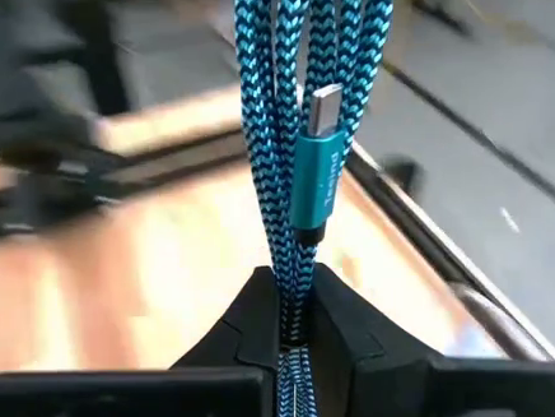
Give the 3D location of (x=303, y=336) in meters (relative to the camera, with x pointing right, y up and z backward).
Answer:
(0.005, -0.025, -0.083)

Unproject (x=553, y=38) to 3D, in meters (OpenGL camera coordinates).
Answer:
(1.823, 1.125, -2.860)

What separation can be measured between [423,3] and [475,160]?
1886 millimetres

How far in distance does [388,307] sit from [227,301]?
16.6 cm

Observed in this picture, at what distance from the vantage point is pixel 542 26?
2997mm

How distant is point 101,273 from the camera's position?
448mm

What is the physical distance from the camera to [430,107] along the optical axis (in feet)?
7.467

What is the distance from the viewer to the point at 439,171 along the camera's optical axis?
75.35 inches

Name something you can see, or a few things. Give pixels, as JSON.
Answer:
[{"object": "teal cable", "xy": [303, 123]}]

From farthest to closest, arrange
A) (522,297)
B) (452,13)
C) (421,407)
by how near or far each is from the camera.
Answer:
(452,13) > (522,297) > (421,407)

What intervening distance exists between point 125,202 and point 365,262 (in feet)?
1.014

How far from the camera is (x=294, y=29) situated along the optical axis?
0.242ft

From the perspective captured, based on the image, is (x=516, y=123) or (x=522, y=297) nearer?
(x=522, y=297)

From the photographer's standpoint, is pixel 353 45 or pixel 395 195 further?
pixel 395 195

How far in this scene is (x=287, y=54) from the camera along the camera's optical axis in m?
0.075

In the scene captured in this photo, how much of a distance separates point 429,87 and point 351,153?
208.2cm

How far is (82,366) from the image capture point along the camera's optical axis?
0.375m

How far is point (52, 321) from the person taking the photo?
404 mm
